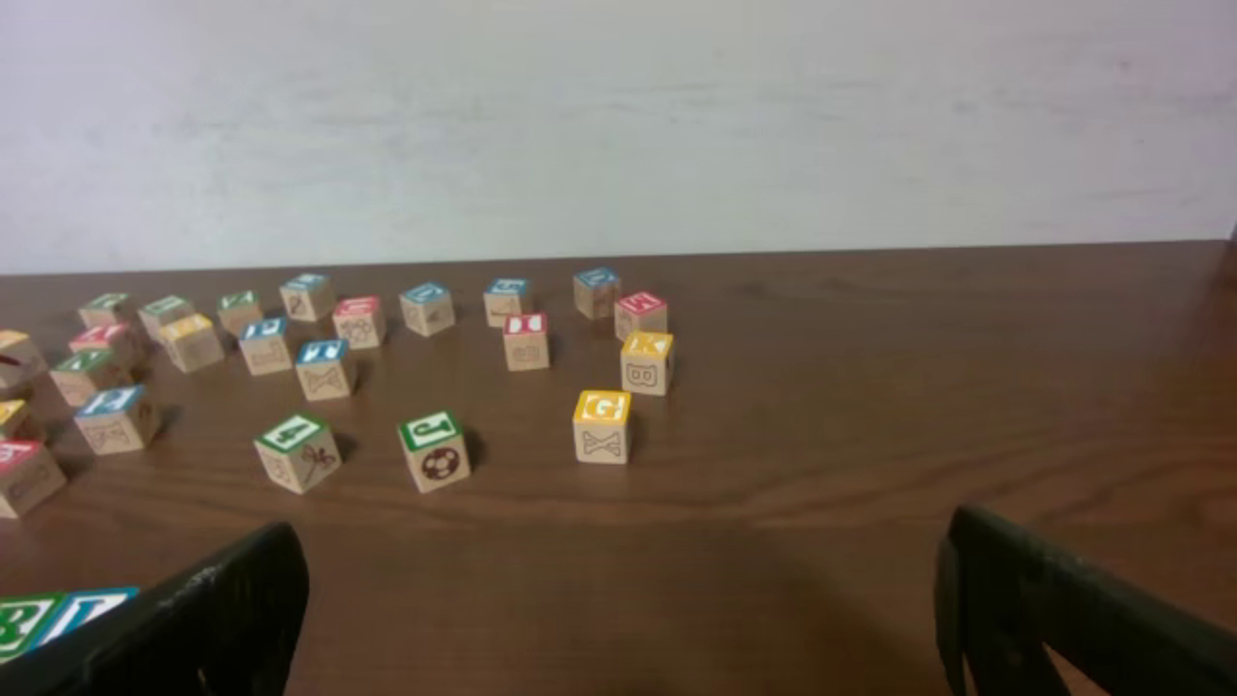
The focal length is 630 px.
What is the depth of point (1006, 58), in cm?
54.0
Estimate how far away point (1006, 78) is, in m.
0.548
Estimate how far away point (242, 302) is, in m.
0.501
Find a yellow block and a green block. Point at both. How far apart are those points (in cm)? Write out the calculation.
Yellow block: pixel (604, 406), depth ≈ 35.8 cm
Green block: pixel (298, 428), depth ≈ 35.6 cm
Offset across the image ≈ 17.4 cm
Depth offset = 35.8 − 35.6 = 0.2 cm
Total distance = √(offset across the image² + depth offset²) = √(17.4² + 0.2²) = 17.4 cm
